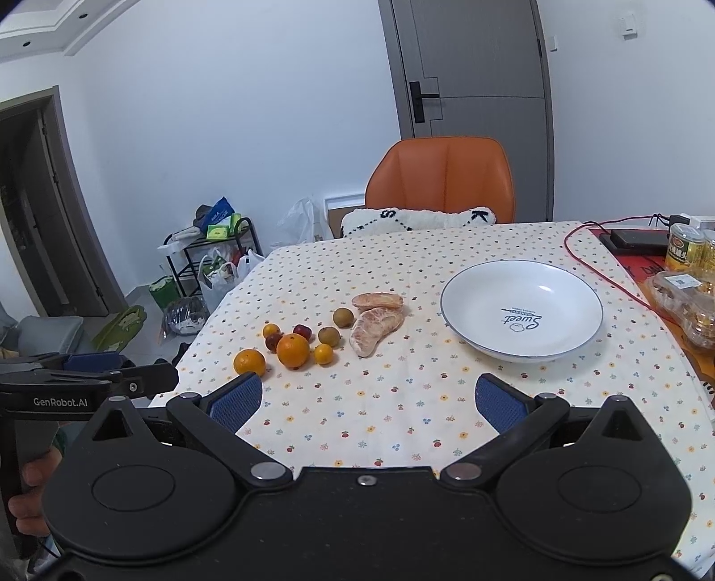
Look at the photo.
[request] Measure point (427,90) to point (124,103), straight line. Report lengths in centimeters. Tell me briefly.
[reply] The segment joining point (427,90) and point (124,103) has a length of 205 cm.
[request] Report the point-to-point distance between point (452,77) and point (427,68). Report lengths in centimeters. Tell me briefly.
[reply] The vector from point (452,77) to point (427,68) has a length of 14 cm.
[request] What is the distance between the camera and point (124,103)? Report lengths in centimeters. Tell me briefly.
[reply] Point (124,103) appears at a camera distance of 158 cm.
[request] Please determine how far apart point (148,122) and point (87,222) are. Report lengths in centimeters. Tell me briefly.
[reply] Between point (148,122) and point (87,222), the distance is 96 cm.
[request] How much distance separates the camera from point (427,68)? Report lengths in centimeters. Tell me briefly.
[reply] The depth of point (427,68) is 145 cm.
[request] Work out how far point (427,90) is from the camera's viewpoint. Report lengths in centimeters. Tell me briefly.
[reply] Point (427,90) has a depth from the camera of 151 cm.
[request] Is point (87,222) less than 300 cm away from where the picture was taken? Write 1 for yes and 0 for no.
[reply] 1
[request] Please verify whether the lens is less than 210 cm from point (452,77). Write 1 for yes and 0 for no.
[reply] 1
